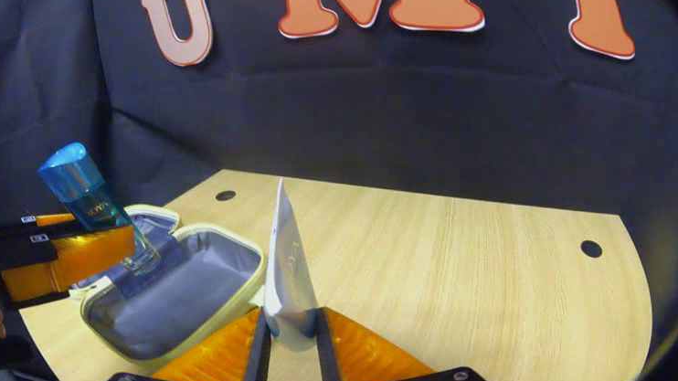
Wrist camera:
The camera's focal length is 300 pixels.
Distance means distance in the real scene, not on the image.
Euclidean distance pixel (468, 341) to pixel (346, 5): 23.1 inches
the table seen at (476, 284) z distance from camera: 15.5 inches
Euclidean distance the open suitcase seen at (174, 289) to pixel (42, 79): 31.2 inches
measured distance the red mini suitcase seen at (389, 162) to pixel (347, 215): red mini suitcase not found
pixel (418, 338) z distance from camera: 13.0 inches
